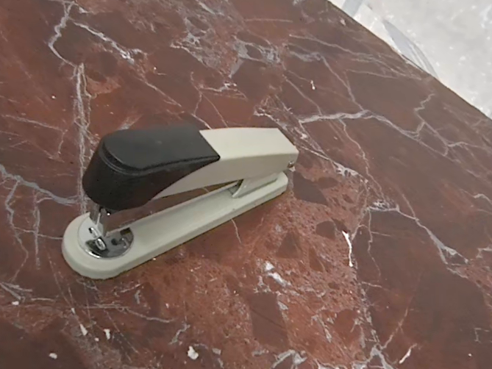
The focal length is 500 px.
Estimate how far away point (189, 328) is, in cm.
25.5
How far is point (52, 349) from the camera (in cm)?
22.6
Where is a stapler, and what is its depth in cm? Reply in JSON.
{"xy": [154, 163], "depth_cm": 22.4}
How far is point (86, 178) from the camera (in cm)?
22.6
